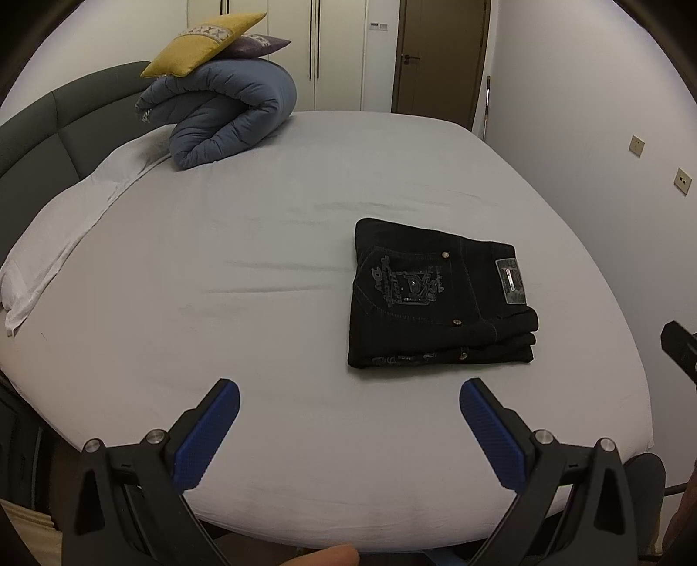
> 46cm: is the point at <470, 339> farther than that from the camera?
No
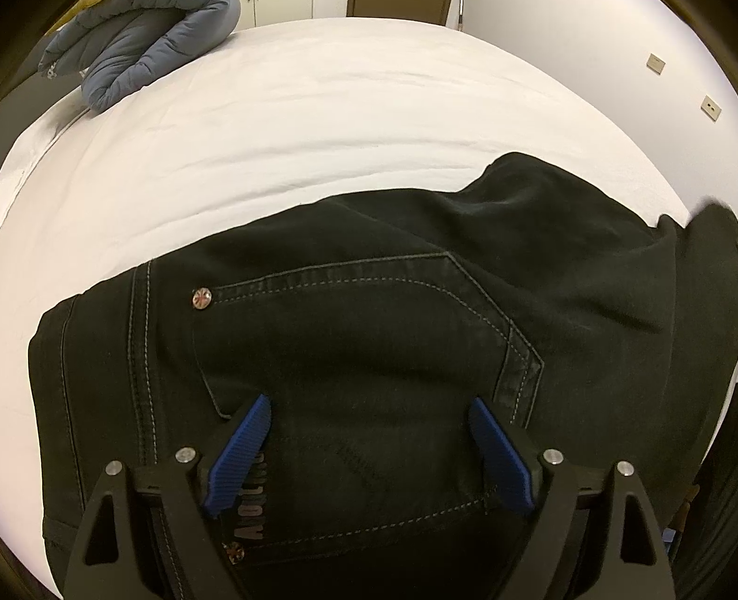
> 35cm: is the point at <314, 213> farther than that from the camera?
No
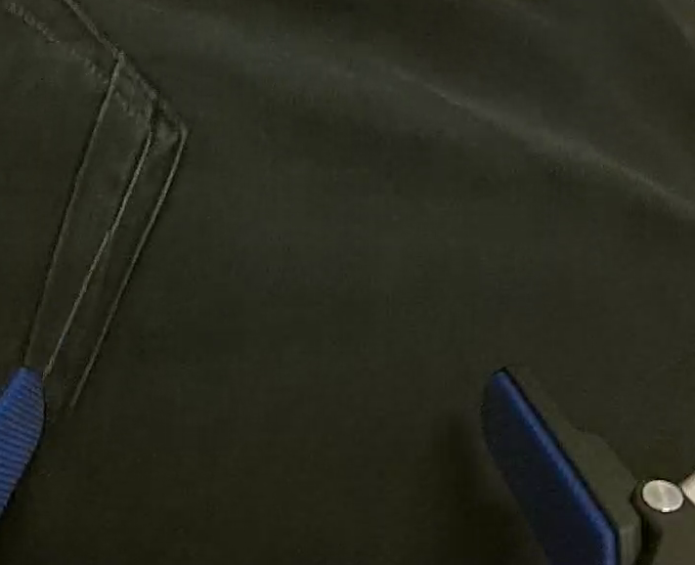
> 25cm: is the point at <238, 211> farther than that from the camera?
No
